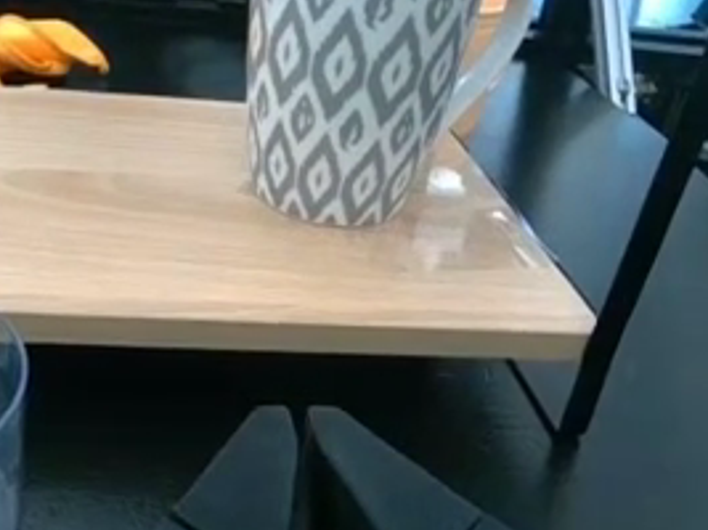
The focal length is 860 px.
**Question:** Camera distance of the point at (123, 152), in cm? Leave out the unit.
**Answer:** 36.6

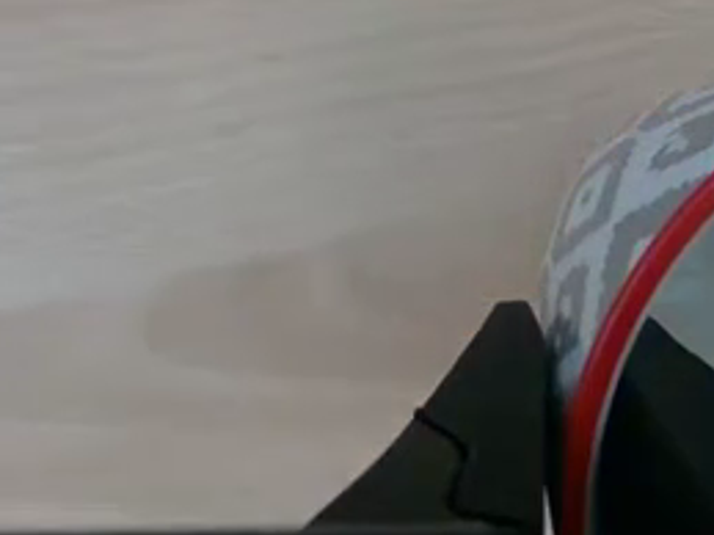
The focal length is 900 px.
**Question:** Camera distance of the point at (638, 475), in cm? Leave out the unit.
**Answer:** 7.6

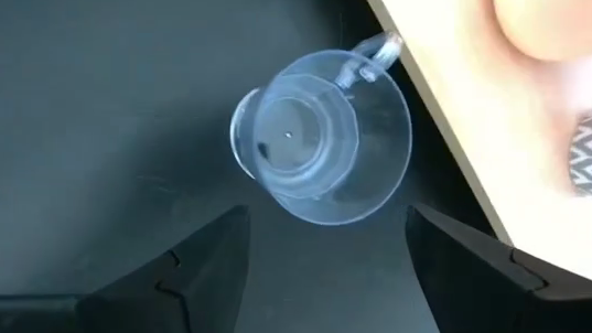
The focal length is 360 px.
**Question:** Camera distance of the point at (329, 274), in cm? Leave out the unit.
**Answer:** 25.4

